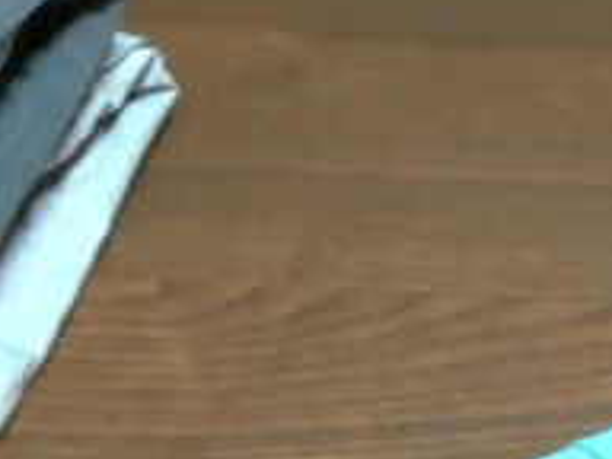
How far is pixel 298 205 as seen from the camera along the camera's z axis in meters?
0.46

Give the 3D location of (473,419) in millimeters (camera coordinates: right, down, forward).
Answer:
(57, 63, 345)

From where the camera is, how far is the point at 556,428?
340 millimetres

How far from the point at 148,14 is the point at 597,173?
0.29 m

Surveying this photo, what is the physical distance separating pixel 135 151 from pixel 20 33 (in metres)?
0.07

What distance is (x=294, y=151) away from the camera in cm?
49.6

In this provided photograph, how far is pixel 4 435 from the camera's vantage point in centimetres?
34.4

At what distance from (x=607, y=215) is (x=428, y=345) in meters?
0.12

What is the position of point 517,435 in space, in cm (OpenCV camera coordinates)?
(7.0, 6.7, 33.7)

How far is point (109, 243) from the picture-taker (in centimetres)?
43.2

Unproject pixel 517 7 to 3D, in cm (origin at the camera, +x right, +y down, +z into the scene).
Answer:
(12.5, -13.1, 59.6)

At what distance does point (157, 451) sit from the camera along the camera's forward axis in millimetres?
337

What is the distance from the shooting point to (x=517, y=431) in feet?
1.11

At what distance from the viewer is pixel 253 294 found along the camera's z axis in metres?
0.40

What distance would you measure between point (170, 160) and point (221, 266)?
8.9 centimetres

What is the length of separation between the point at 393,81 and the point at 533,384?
246 mm

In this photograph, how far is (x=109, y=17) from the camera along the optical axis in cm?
47.5

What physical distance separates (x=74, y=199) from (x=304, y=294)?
104 millimetres
